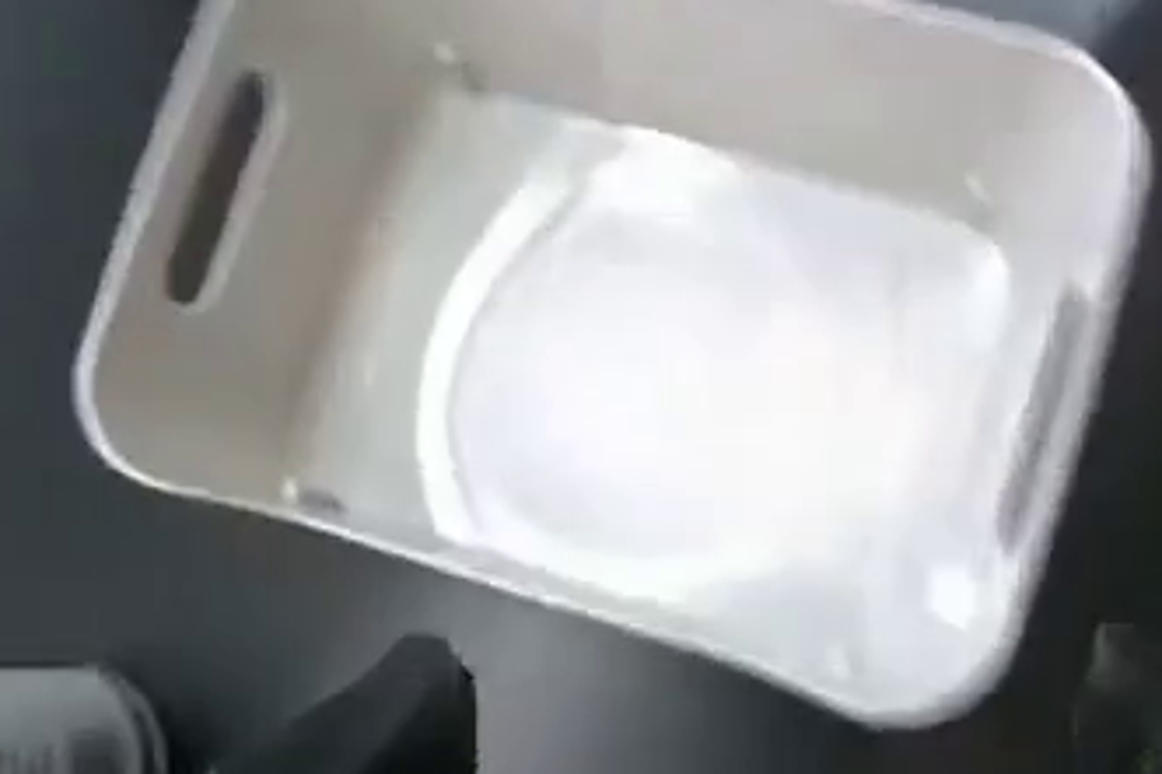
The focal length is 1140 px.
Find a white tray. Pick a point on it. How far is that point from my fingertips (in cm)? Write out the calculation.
Where the fingertips would meet: at (773, 692), depth ≈ 11.0 cm
White tray: at (614, 274), depth ≈ 30.7 cm
Ahead = object depth - fingertip depth = 30.7 - 11.0 = 19.7 cm
Right of the fingertips ≈ -2.5 cm
Down from the fingertips ≈ -7.8 cm
Distance = √(ahead² + right² + down²) = √(19.7² + (-2.5)² + (-7.8)²) = 21.3 cm
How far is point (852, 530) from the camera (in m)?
0.290
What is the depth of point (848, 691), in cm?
27.9
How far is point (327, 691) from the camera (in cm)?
30.0
